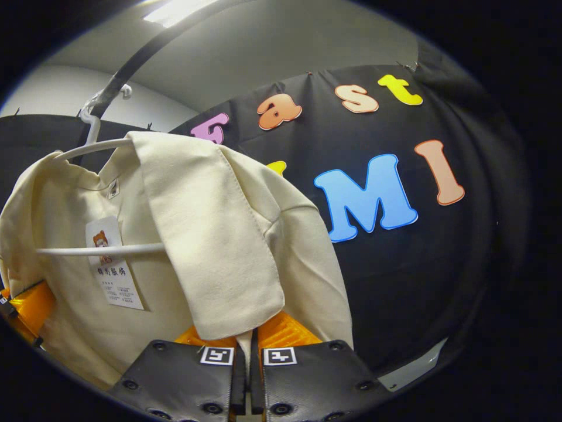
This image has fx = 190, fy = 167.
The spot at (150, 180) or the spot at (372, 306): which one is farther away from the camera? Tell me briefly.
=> Farther: the spot at (372, 306)
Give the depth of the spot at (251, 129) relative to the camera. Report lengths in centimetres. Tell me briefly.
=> 84.5 cm or so.
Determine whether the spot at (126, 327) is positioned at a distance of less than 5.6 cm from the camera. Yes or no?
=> no
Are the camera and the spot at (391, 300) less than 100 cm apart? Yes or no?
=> yes
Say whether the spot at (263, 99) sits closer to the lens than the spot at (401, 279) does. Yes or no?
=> no
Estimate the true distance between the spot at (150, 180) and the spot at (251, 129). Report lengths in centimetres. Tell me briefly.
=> My estimate is 87.9 cm.
